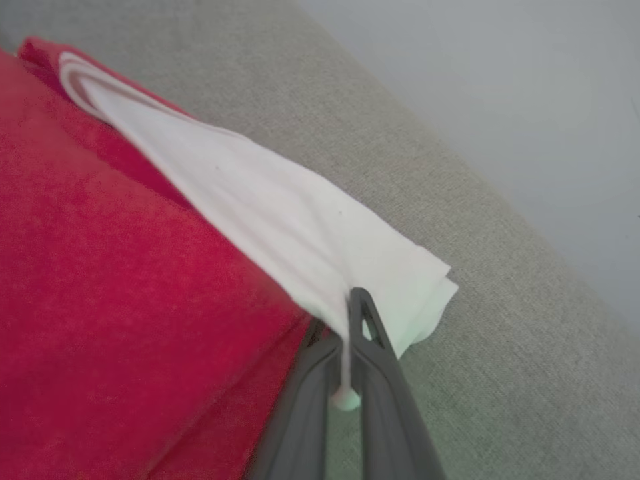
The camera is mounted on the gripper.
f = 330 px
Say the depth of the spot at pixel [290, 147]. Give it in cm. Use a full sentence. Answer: The z-distance from the camera to the spot at pixel [290, 147] is 20.3 cm.
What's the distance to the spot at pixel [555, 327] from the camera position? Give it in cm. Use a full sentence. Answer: From where the picture was taken, the spot at pixel [555, 327] is about 19.4 cm away.
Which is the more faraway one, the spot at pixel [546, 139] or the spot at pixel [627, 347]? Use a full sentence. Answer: Out of the spot at pixel [546, 139] and the spot at pixel [627, 347], the one further from the camera is the spot at pixel [546, 139].
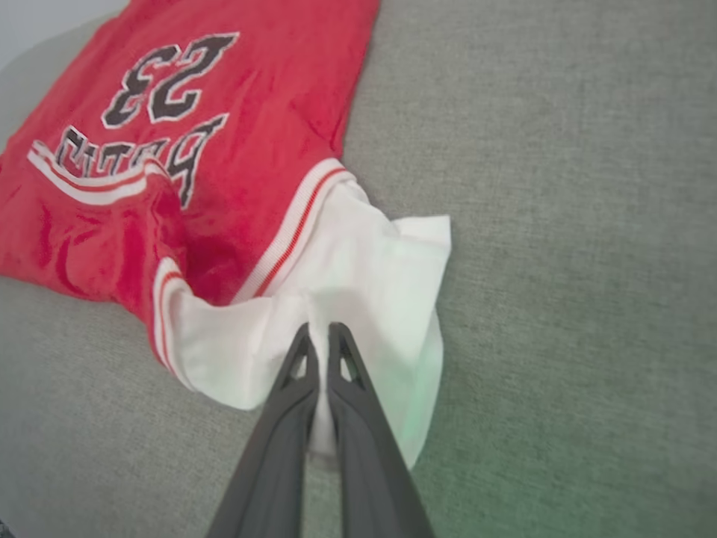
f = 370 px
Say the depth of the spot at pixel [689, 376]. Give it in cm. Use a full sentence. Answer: The z-distance from the camera to the spot at pixel [689, 376] is 12.0 cm.
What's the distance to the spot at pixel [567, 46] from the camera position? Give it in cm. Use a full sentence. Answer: From where the picture was taken, the spot at pixel [567, 46] is about 17.7 cm away.
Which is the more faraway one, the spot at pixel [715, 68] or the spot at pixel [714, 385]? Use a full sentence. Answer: Out of the spot at pixel [715, 68] and the spot at pixel [714, 385], the one further from the camera is the spot at pixel [715, 68].
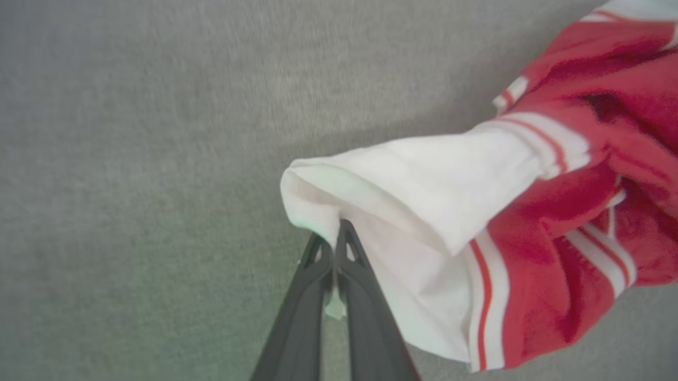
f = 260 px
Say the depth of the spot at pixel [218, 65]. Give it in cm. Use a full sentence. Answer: The z-distance from the camera to the spot at pixel [218, 65] is 12.9 cm.
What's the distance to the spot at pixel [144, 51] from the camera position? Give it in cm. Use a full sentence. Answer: From where the picture was taken, the spot at pixel [144, 51] is about 12.3 cm away.
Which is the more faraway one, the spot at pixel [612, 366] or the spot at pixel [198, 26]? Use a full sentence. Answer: Out of the spot at pixel [612, 366] and the spot at pixel [198, 26], the one further from the camera is the spot at pixel [612, 366].
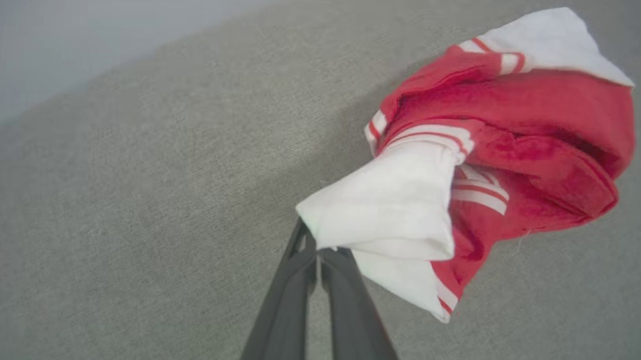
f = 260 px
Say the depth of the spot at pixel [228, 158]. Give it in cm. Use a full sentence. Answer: The z-distance from the camera to the spot at pixel [228, 158] is 22.8 cm.
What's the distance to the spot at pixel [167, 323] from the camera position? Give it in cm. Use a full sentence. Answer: From where the picture was taken, the spot at pixel [167, 323] is about 19.2 cm away.
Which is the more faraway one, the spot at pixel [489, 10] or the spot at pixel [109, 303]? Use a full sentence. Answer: Out of the spot at pixel [489, 10] and the spot at pixel [109, 303], the one further from the camera is the spot at pixel [489, 10].
